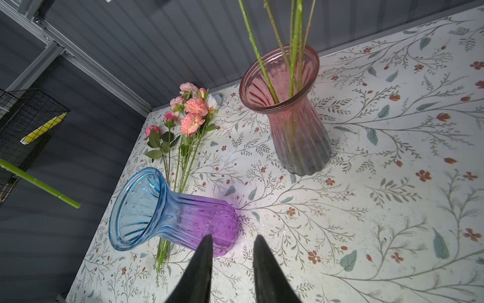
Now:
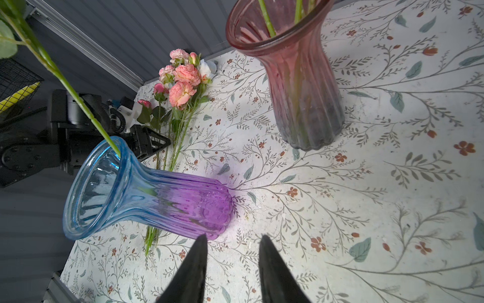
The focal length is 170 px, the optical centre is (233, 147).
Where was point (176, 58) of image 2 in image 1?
[185, 91]
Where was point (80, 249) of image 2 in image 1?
[87, 270]
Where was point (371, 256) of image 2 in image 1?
[357, 266]
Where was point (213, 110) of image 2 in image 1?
[219, 137]
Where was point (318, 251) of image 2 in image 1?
[314, 263]
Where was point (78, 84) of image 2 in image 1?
[94, 112]
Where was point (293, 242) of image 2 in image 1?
[293, 256]
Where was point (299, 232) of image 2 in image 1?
[297, 246]
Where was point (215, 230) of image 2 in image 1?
[223, 246]
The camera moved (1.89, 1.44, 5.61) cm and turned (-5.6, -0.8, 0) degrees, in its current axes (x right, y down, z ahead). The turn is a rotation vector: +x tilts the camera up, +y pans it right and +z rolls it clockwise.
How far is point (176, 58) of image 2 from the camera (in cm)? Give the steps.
In image 1: (185, 91)
Lens distortion: small, but non-square pixels can throw off triangulation
Depth by eye ≈ 57.2 cm
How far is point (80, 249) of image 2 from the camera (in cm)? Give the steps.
In image 1: (87, 270)
Lens distortion: small, but non-square pixels can throw off triangulation
Depth by eye ≈ 53.6 cm
